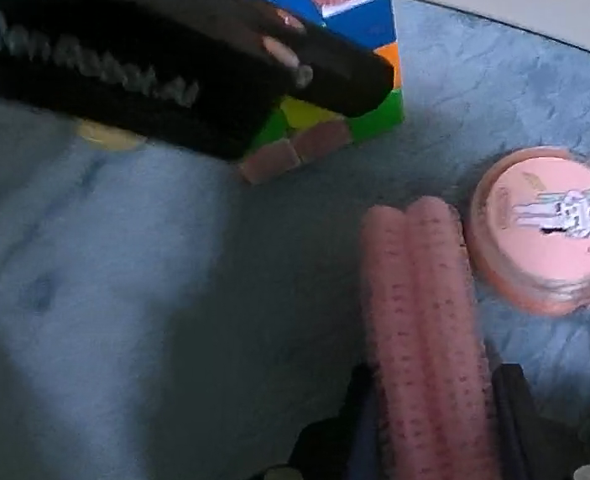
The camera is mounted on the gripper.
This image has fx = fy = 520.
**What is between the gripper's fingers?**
A long pink object with a textured surface and two rounded ridges is between them.

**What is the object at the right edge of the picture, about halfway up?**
A round pink container with a printed lid

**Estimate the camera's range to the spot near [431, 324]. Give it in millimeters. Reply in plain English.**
The camera's distance to the spot near [431, 324] comes out to 106 mm.

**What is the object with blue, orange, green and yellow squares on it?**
It looks like a colorful puzzle cube.

